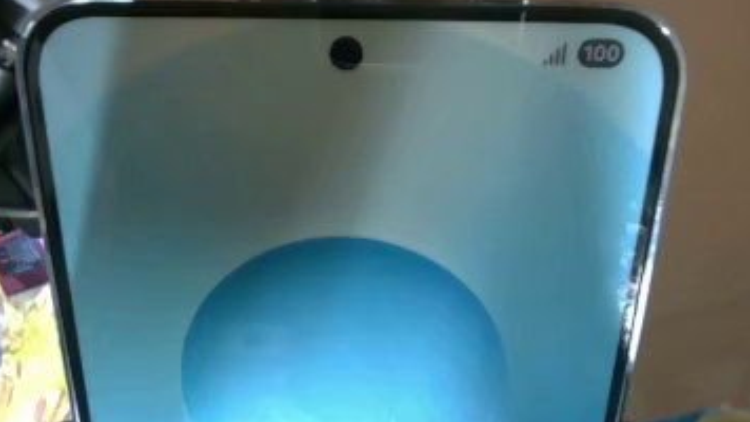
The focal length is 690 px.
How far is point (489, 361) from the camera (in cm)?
8.3
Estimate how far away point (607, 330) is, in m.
0.080
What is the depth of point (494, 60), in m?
0.071
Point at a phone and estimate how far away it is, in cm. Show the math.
Pixel: (352, 178)
Endpoints: (55, 294), (645, 294)
Size in pixels = 645 − 55 = 590 px
Physical size ≈ 6.9 cm
Distance from the camera = focal length × physical size / size in pixels = 690 × 6.9 / 590 = 8.1 cm
